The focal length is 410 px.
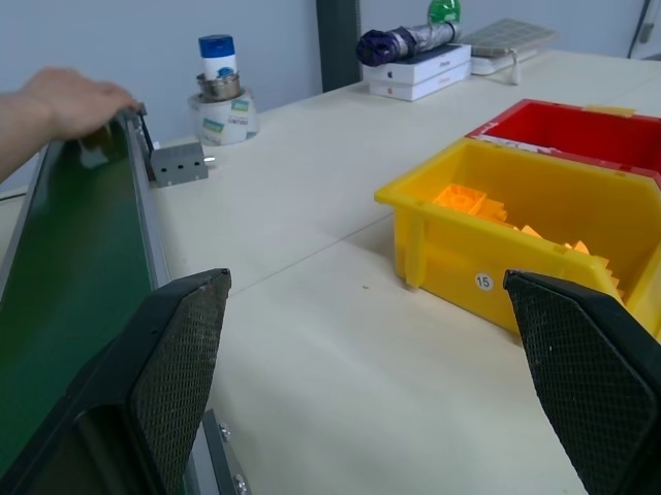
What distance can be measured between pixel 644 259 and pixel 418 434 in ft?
0.626

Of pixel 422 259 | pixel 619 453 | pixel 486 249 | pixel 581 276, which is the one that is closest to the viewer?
pixel 619 453

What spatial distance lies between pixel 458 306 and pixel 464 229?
68mm

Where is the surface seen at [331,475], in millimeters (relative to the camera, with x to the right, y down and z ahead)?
(1, 108, 193)

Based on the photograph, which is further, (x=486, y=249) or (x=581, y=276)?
(x=486, y=249)

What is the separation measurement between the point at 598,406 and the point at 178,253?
35.1cm

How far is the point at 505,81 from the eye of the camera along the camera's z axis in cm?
69.8

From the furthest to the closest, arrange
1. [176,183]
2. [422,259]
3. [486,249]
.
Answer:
[176,183], [422,259], [486,249]

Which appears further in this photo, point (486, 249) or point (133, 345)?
point (486, 249)

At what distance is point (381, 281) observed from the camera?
311 mm

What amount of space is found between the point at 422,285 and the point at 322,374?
10.1 centimetres

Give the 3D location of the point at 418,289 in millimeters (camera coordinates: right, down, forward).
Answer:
(65, 29, 299)

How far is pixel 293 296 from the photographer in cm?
30.7

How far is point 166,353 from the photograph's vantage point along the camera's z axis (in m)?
0.067

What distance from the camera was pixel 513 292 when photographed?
101mm

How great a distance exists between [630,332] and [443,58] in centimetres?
69.8

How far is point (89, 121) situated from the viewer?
398 millimetres

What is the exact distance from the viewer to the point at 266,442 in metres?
0.211

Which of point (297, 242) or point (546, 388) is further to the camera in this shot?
point (297, 242)

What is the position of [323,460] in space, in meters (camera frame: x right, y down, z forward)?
(-0.003, 0.105, 0.201)

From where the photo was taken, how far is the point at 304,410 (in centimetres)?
22.5

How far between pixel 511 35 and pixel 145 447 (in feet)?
2.951

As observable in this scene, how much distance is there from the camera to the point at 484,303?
26.2 cm
